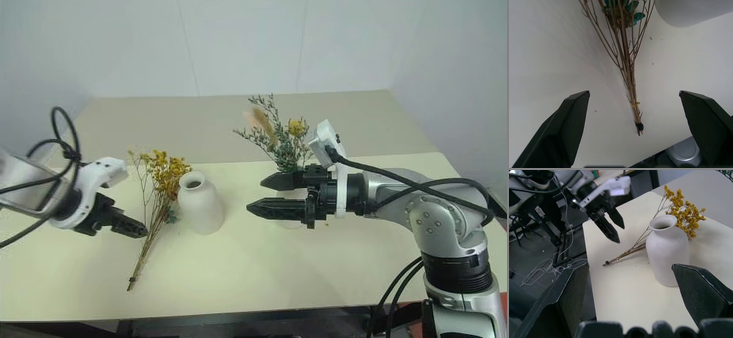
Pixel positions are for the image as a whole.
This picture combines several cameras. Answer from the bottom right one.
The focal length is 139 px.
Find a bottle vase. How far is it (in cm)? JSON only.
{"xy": [666, 254], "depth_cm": 24.0}
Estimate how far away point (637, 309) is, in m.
0.285
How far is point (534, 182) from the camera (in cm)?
28.5
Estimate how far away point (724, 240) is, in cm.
34.1
